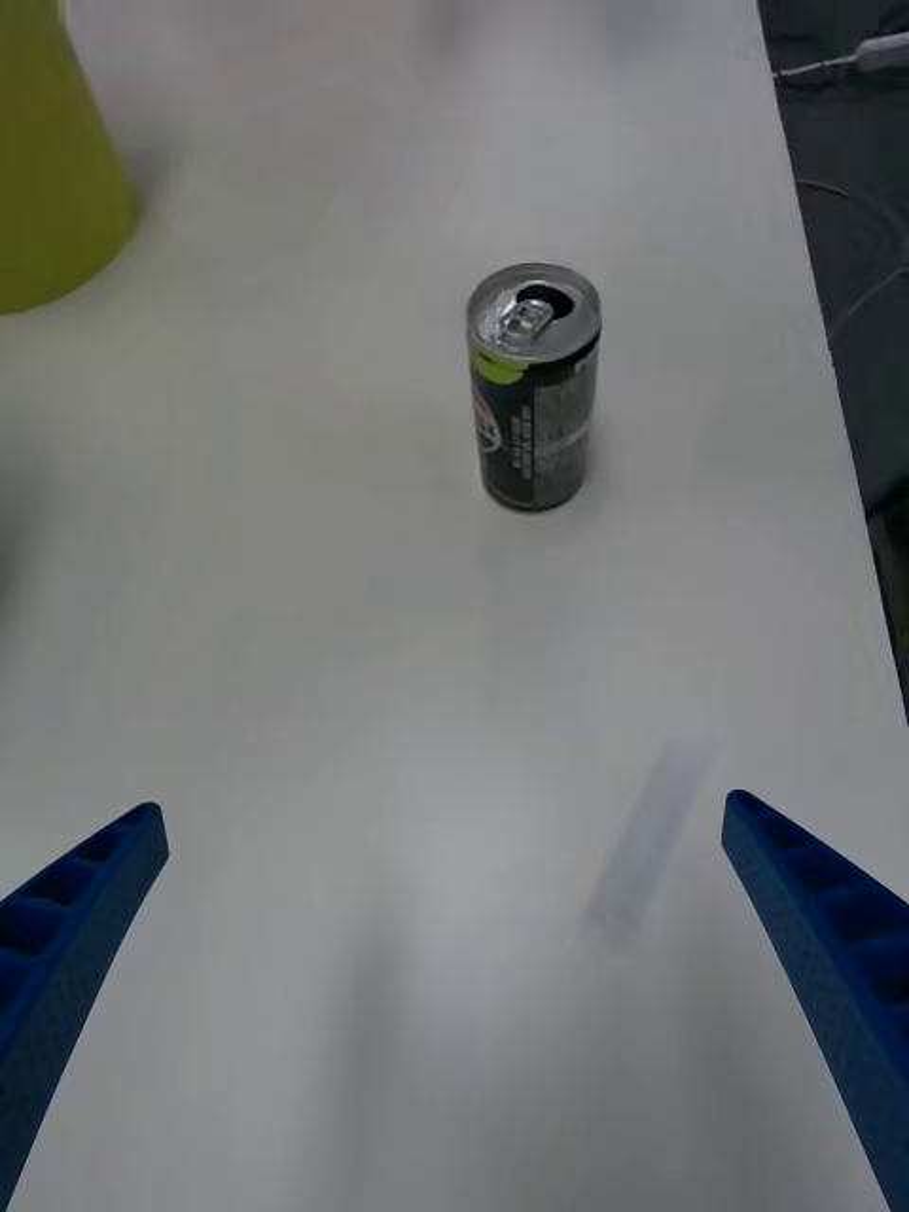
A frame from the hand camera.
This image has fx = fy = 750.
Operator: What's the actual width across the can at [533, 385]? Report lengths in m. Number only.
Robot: 0.050
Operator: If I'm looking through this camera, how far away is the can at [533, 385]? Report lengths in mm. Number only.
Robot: 286
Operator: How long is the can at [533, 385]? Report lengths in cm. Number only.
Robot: 11.0
